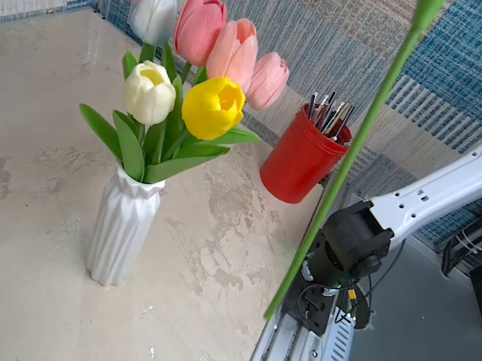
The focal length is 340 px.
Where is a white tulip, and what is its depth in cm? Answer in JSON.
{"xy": [149, 89], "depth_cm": 21.2}
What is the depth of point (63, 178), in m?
0.511
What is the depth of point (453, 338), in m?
0.614
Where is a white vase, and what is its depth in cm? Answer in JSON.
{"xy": [129, 200], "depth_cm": 32.5}
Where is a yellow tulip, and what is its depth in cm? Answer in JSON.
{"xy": [213, 106], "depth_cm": 20.4}
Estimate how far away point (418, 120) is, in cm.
67.3
